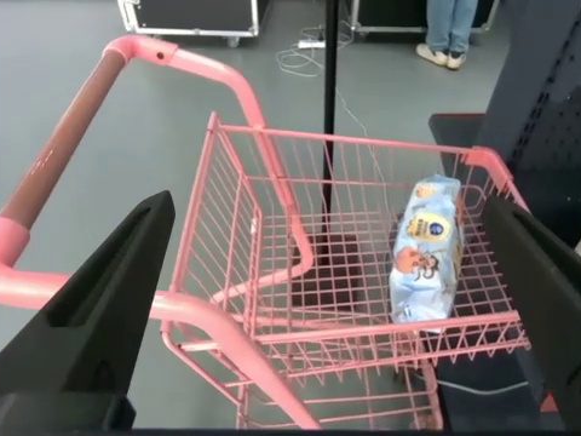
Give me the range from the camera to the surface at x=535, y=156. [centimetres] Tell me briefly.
About 64.3 cm from the camera.

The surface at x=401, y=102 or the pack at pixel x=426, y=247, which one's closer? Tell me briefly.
It's the pack at pixel x=426, y=247.

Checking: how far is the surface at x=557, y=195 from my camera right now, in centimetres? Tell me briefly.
I'd say 70.6 cm.

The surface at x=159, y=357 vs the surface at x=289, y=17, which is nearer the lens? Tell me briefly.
Pretty sure it's the surface at x=159, y=357.

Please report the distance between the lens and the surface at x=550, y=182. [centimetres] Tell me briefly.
Roughly 68.2 cm.

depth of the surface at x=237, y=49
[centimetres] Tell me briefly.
240.6 cm.

